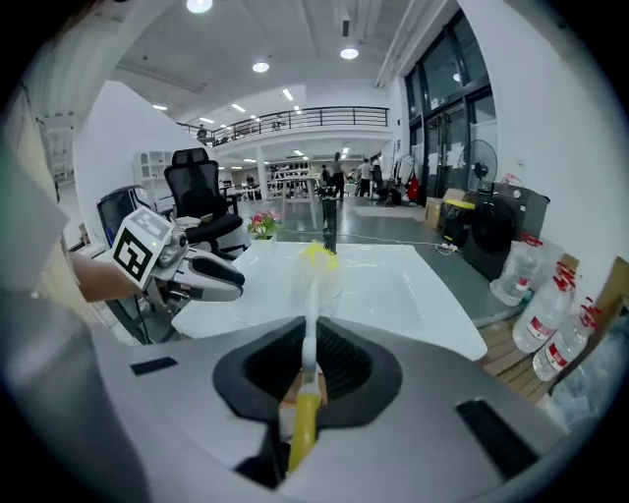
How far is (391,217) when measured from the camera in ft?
9.11

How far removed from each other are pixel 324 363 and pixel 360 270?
0.36 m

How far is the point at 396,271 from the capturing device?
0.39 m

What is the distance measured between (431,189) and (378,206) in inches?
57.60

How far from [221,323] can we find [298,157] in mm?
6027

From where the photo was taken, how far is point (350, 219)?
2.72m

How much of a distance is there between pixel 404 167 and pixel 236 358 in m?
5.02

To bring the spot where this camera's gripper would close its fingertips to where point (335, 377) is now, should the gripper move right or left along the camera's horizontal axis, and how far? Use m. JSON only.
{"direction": "right", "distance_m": 0.020}

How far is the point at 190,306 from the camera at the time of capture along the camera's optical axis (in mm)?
260

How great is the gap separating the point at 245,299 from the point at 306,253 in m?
0.22

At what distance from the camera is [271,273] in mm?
403

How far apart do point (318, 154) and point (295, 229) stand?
4.31 metres

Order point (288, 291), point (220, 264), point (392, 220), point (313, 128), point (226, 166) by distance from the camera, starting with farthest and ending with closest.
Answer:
point (226, 166)
point (313, 128)
point (392, 220)
point (288, 291)
point (220, 264)

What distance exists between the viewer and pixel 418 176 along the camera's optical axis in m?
3.53

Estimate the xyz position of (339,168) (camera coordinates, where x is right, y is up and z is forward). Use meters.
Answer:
(0.883, 2.712, 4.803)

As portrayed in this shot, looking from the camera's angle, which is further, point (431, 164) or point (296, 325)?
point (431, 164)

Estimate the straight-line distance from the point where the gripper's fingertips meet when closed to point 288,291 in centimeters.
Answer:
25.0

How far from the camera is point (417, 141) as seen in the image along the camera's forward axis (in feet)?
10.97

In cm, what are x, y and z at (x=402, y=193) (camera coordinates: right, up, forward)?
(261.9, 157.3, 389.2)

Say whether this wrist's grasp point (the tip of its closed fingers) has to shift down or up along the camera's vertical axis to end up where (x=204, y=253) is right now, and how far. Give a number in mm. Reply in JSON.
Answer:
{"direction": "up", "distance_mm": 39}

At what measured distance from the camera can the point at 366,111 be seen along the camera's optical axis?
157.53 inches

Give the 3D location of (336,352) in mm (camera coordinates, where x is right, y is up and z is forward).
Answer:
(13, -62, 75)

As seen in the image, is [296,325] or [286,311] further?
[286,311]

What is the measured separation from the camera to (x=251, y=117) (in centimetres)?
447.4

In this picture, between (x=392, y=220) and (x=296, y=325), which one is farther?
(x=392, y=220)

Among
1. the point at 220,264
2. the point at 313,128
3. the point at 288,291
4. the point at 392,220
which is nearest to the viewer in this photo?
the point at 220,264

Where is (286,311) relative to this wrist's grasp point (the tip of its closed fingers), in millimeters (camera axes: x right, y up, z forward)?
(-49, -81, 176)
